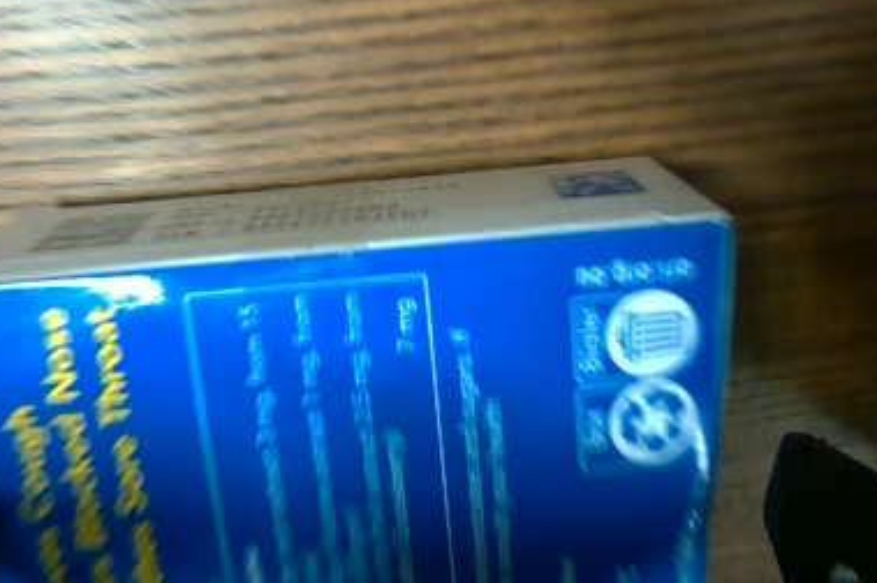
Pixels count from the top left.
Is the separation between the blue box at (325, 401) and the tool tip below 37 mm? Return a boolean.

true

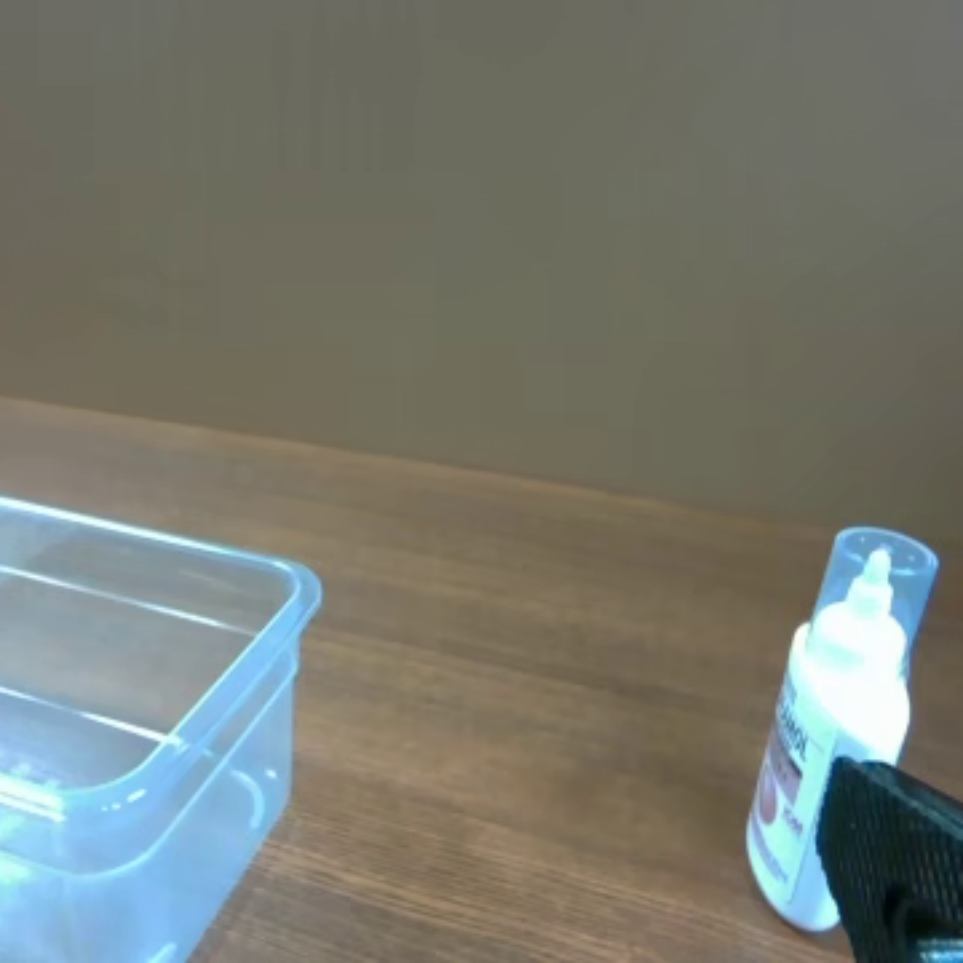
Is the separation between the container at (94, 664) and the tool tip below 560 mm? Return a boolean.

true

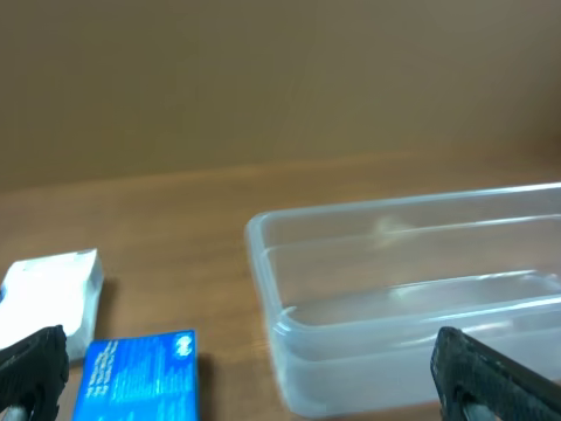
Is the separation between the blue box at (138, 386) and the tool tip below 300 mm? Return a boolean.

true

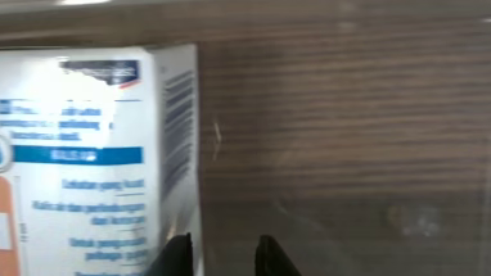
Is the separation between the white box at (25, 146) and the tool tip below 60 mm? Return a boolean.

true

